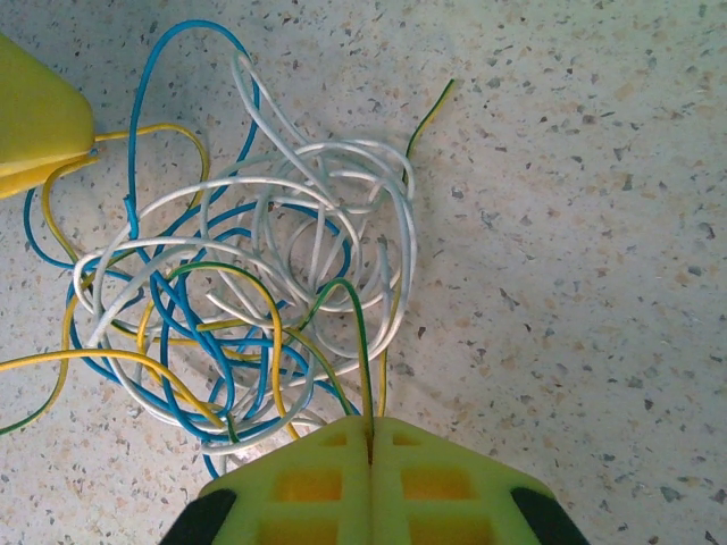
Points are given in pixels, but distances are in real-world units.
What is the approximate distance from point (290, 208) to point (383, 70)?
0.05m

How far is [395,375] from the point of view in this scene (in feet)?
0.43

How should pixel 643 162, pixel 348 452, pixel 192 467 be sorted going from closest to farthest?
pixel 348 452 → pixel 643 162 → pixel 192 467

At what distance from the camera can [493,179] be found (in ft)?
0.42

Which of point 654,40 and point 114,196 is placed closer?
point 654,40

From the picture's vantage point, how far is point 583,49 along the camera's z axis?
12.5cm

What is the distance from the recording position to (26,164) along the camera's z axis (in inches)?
4.29

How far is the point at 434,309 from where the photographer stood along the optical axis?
5.08 inches

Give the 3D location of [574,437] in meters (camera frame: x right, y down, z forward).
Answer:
(0.054, 0.041, 0.113)

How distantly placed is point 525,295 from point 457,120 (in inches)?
2.21

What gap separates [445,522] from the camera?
58 millimetres

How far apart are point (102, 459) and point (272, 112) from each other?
0.14 m

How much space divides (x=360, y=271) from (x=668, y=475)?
0.10m

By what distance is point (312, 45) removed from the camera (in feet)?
0.51

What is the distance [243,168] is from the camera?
155 millimetres

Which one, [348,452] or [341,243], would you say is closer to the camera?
[348,452]

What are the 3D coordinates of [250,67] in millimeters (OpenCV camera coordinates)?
(-41, -76, 160)
